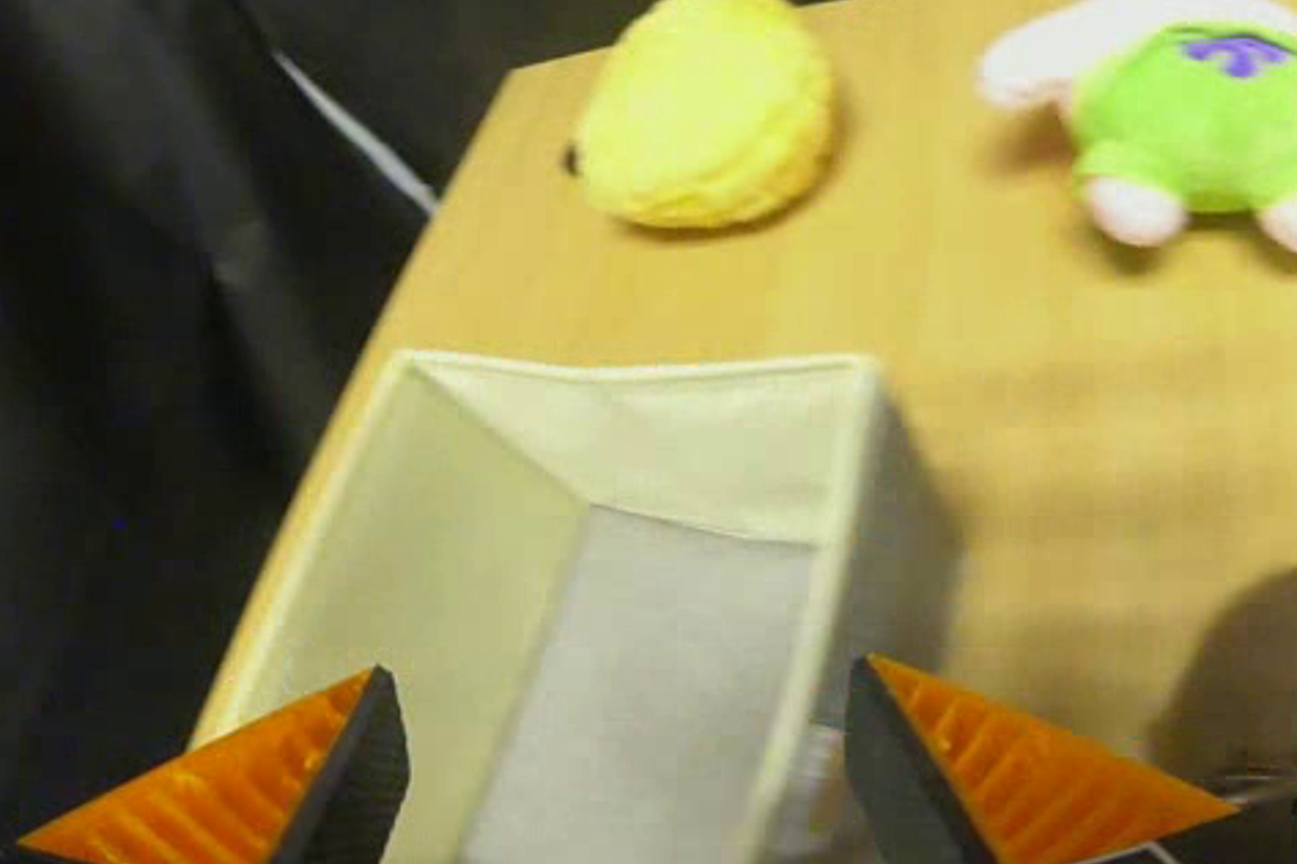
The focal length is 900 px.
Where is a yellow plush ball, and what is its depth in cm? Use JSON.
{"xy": [708, 105], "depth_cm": 46.2}
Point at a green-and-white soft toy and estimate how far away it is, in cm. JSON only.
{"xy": [1207, 108], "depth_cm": 30.2}
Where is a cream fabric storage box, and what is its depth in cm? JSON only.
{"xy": [618, 659], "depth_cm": 37.4}
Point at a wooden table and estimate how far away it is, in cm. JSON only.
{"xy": [1196, 437], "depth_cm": 31.7}
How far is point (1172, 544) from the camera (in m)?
0.30
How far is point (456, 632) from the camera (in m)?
0.34
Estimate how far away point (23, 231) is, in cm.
67.3
